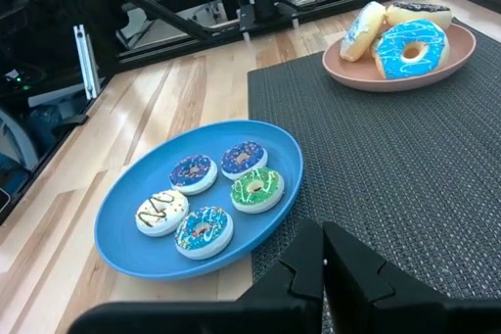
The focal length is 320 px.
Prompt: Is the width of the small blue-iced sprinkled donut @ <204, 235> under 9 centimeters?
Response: Yes

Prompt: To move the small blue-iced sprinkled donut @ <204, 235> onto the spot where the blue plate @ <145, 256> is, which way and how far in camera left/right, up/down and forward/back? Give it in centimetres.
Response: Left: 5.2 centimeters / down: 1.9 centimeters / forward: 0.9 centimeters

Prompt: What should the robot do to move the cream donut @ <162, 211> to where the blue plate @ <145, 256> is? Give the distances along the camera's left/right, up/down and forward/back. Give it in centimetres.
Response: Left: 0.6 centimeters / down: 3.5 centimeters / back: 2.4 centimeters

